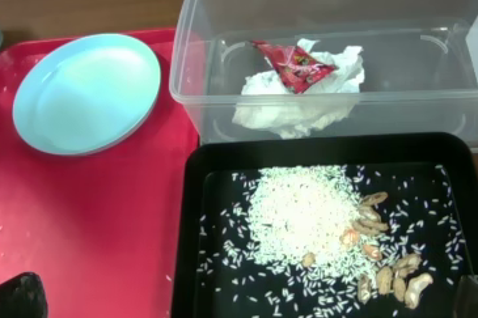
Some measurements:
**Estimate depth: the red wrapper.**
~0.452 m.

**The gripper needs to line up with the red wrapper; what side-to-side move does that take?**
0.049 m right.

